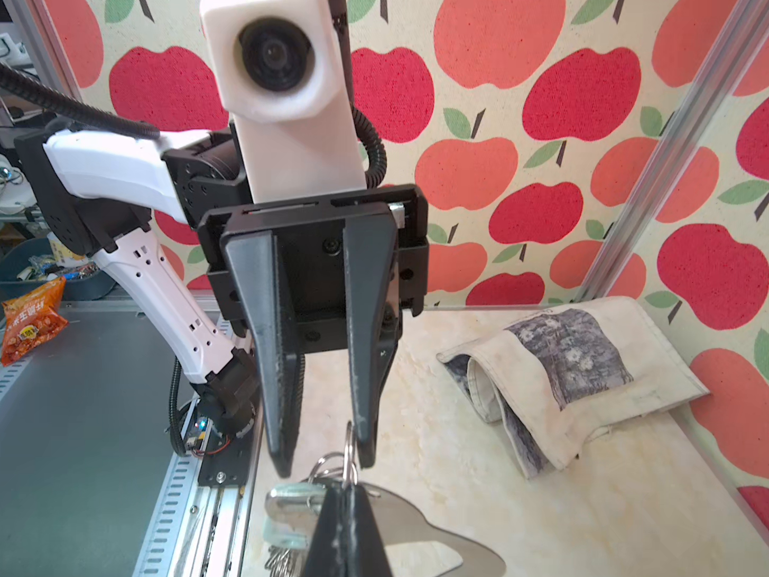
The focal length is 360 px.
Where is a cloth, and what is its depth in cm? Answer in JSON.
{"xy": [580, 368], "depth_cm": 59.7}
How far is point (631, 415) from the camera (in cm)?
58.1
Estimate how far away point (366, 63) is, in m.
0.544
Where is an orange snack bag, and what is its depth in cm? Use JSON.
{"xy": [34, 320], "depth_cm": 68.3}
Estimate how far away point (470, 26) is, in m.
0.516
